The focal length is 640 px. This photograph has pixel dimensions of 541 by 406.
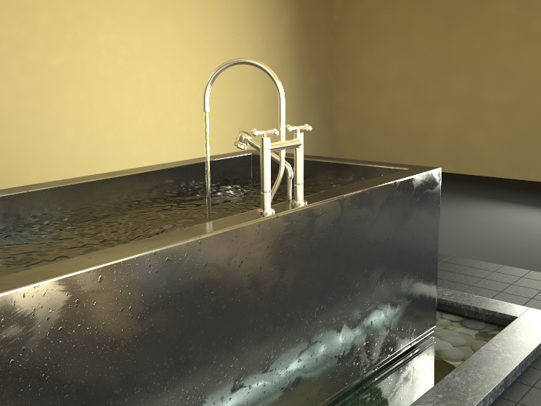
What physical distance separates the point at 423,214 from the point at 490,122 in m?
4.51

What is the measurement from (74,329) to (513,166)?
19.9ft

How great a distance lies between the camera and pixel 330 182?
2990 mm

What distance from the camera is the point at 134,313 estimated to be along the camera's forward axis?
1.54 meters

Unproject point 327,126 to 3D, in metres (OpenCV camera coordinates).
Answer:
(0.69, -0.94, 7.93)

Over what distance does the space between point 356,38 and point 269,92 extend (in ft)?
4.57

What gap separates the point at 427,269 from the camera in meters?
2.74

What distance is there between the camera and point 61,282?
4.47ft

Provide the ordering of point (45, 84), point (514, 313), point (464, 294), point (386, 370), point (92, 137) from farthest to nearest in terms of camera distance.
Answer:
point (92, 137) > point (45, 84) > point (464, 294) > point (514, 313) > point (386, 370)

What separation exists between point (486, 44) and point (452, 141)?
1072 mm

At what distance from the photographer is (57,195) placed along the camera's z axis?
2.43 meters

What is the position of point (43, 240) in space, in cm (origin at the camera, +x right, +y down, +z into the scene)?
(-74, 12, 208)

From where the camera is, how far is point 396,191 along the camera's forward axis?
2.46m

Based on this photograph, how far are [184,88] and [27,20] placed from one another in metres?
1.69

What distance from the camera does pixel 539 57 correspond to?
20.8 feet

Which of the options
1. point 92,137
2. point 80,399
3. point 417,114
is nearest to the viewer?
point 80,399

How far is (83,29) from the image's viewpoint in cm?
511

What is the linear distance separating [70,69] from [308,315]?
3.72 meters

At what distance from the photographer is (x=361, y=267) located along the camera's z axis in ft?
7.62

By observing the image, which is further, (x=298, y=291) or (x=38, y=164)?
(x=38, y=164)

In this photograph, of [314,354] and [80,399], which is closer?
[80,399]

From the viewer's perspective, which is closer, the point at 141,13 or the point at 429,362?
the point at 429,362

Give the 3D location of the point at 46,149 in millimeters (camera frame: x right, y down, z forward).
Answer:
(-1769, -419, 5000)
